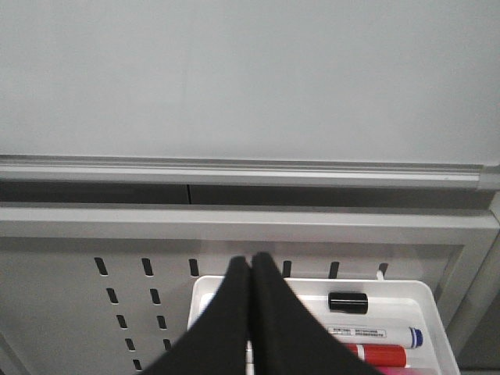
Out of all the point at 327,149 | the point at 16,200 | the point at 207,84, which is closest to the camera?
the point at 207,84

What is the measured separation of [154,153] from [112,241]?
10.5 centimetres

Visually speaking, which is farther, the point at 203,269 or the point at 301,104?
the point at 203,269

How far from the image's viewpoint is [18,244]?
0.32 m

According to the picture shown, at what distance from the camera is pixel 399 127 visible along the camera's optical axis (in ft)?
0.77

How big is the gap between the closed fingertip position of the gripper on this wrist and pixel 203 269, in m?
0.23

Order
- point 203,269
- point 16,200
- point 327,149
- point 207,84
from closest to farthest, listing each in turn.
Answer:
point 207,84
point 327,149
point 16,200
point 203,269

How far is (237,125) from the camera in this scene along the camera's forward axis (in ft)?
0.78

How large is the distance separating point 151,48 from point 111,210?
0.14 metres

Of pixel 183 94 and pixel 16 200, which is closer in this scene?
pixel 183 94

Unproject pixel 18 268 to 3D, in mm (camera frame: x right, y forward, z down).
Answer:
(-205, 337, 78)

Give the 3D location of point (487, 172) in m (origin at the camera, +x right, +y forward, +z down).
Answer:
(0.152, 0.250, -0.005)

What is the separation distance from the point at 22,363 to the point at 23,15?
0.41 m

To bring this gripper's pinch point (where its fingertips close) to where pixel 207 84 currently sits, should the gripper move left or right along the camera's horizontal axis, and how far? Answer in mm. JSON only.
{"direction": "left", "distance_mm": 27}

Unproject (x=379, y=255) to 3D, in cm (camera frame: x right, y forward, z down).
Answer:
(10.6, 32.0, 6.3)

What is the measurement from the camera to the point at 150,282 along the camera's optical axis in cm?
34.5

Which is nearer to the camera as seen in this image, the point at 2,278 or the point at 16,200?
the point at 16,200

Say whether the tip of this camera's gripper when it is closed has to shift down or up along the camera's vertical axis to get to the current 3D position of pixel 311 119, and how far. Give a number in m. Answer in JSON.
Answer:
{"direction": "up", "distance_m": 0.069}

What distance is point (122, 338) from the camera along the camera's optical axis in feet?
1.33

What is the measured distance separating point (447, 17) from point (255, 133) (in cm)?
12.0

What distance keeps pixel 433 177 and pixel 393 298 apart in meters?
0.13

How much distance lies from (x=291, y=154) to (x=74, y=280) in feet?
0.77

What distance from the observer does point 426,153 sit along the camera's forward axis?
246 mm

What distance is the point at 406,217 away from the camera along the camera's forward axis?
286 millimetres

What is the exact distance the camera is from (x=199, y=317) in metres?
0.08

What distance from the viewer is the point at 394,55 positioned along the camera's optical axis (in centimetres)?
20.9

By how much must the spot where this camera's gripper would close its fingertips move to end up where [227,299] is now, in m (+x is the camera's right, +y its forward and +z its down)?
(-0.006, -0.031, -0.005)
